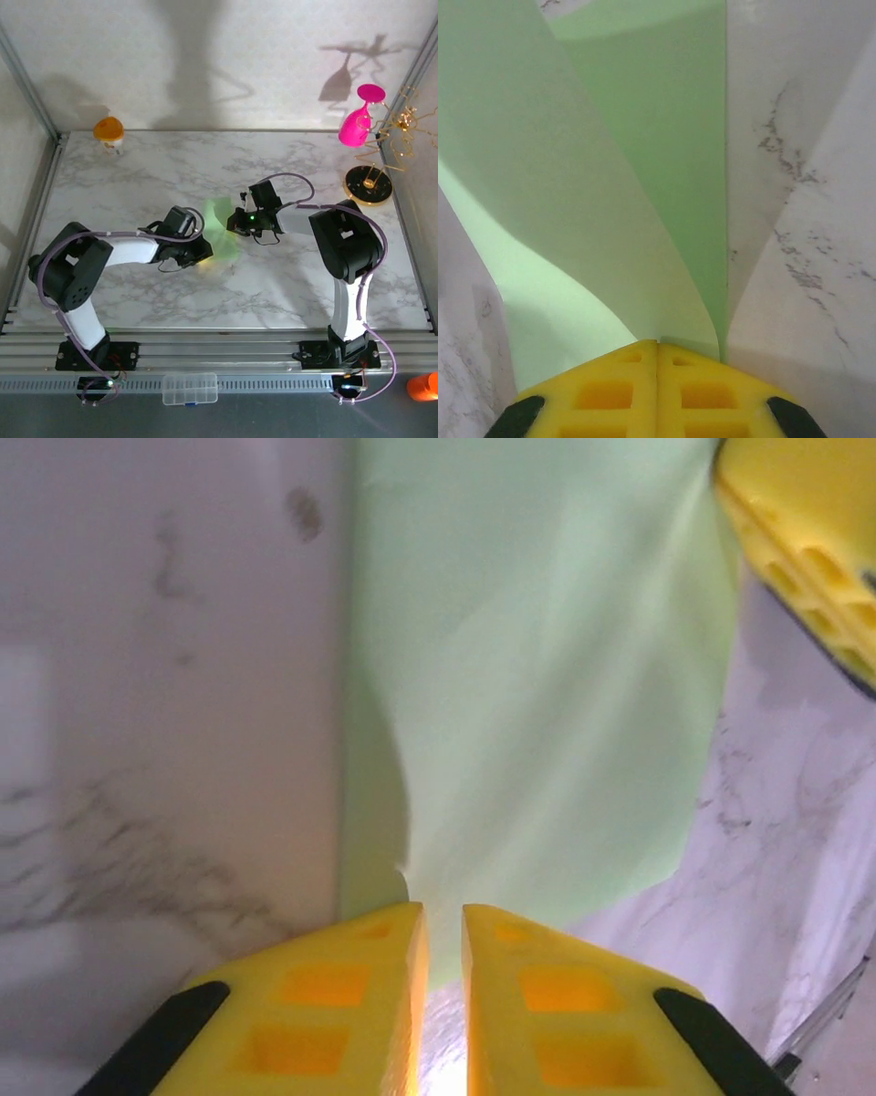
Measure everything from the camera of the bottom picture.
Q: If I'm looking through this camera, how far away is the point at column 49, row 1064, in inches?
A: 2.4 inches
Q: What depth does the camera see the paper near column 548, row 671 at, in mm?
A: 90 millimetres
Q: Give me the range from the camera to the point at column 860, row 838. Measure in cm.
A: 31.2 centimetres
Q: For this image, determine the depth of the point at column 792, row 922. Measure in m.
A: 0.274 metres
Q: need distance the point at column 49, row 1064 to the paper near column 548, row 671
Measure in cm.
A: 8.5 centimetres
